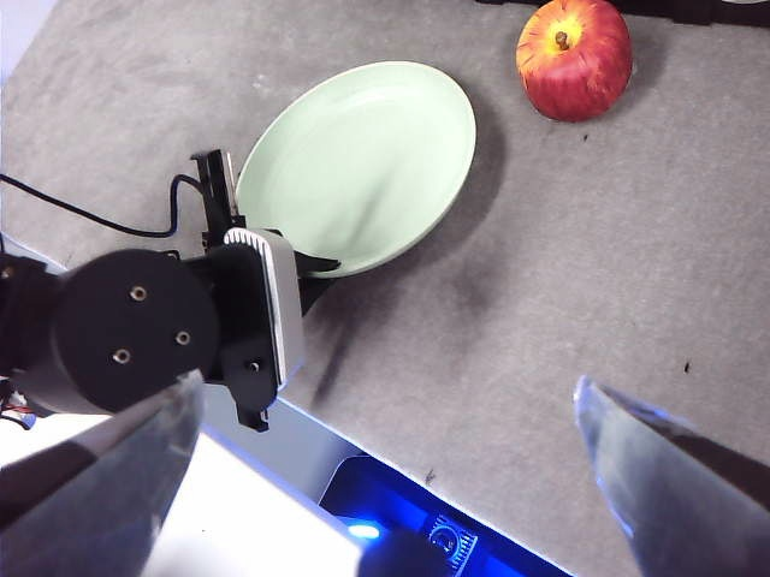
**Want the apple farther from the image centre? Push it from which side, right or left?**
Left

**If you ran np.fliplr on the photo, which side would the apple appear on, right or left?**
Left

